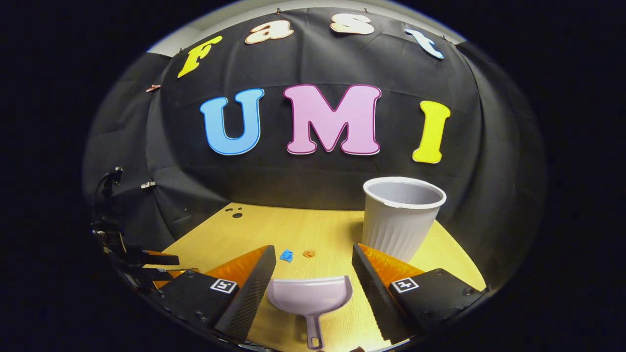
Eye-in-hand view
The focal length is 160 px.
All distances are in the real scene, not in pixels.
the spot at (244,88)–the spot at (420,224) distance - 75.7 cm
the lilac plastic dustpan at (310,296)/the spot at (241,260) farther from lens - the lilac plastic dustpan at (310,296)
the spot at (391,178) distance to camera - 45.5 cm
